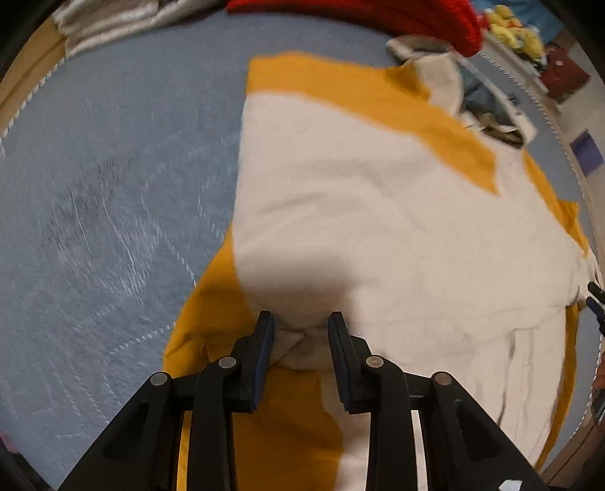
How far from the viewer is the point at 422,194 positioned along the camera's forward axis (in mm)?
164

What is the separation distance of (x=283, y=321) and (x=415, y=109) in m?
0.24

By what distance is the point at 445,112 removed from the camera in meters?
0.19

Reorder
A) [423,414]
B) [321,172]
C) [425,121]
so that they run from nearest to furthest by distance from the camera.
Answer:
1. [423,414]
2. [321,172]
3. [425,121]

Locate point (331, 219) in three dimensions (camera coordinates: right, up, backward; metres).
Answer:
(0.019, 0.022, -0.138)

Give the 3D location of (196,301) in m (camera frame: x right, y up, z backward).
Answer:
(-0.058, -0.026, -0.119)

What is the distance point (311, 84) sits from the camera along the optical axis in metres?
0.18

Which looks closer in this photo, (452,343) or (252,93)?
(452,343)

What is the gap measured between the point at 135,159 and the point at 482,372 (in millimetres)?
368

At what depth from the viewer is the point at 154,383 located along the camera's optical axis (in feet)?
0.20

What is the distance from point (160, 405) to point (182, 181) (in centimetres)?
16.2

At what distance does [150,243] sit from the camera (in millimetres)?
147

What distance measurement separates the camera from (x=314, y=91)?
0.18m

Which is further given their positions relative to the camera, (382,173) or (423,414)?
(382,173)

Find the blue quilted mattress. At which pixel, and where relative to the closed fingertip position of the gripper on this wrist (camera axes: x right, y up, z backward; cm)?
[114, 189], offset (-16.8, 9.4, -2.2)

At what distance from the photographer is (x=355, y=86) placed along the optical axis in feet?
0.64

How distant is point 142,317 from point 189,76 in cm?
27.9

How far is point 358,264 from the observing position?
0.13 m

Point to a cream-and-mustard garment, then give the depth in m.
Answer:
(378, 212), 0.148 m
